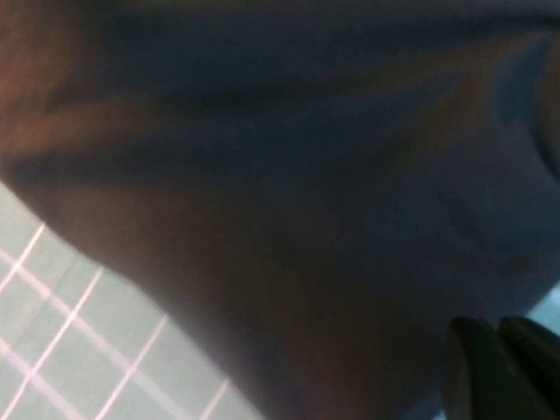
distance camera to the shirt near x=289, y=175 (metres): 0.276
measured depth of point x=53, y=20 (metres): 0.318
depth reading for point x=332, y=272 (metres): 0.267
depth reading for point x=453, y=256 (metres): 0.250
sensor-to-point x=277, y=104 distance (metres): 0.280
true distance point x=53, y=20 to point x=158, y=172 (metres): 0.113
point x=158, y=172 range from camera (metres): 0.297
